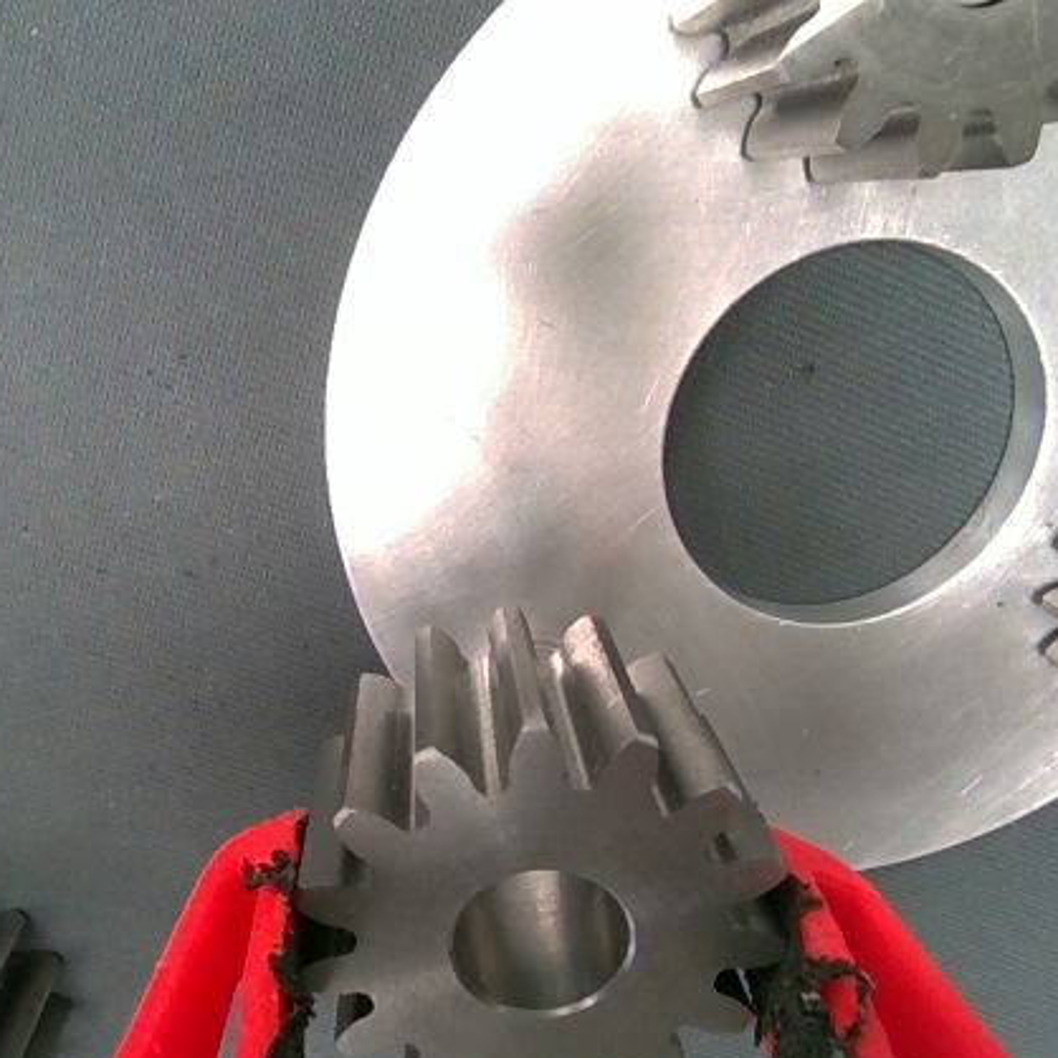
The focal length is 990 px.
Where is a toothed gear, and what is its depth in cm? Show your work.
Pixel: (542, 854)
Edge pixels: (304, 864), (780, 864)
Size in the image = 780 - 304 = 476 px
Physical size ≈ 3.9 cm
Distance = focal length * physical size / size in the image = 990 * 3.9 / 476 = 8.1 cm
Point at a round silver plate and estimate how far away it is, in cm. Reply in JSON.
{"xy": [570, 221], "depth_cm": 11.8}
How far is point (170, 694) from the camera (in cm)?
14.8
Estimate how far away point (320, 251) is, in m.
0.12
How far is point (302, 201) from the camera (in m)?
0.12
